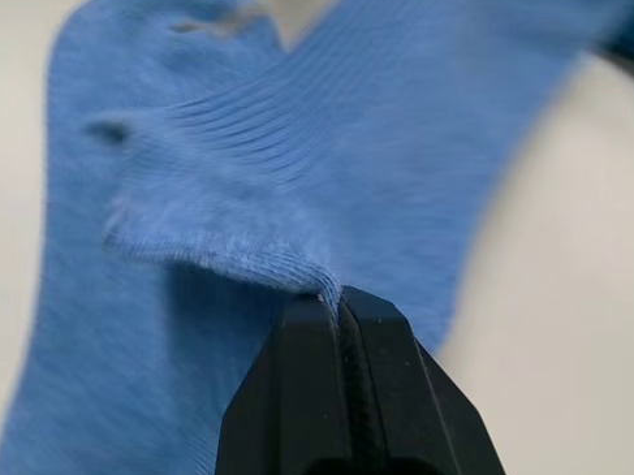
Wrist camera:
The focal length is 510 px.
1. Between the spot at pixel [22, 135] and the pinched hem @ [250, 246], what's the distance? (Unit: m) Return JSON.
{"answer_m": 0.092}
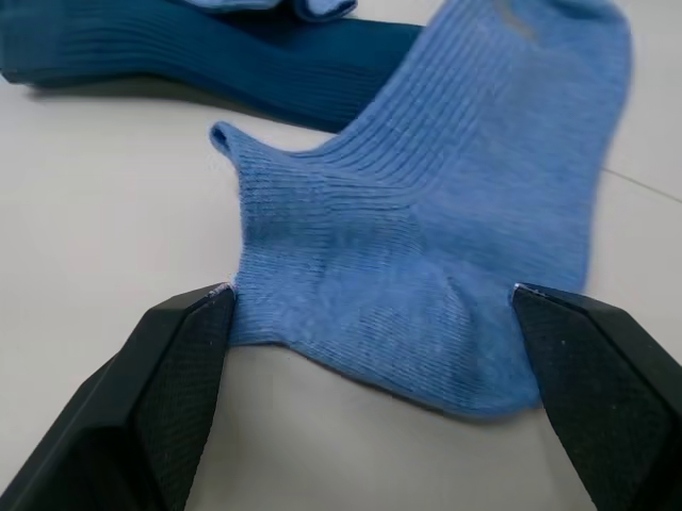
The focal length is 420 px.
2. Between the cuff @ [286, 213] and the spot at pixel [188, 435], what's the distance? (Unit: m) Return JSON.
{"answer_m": 0.052}
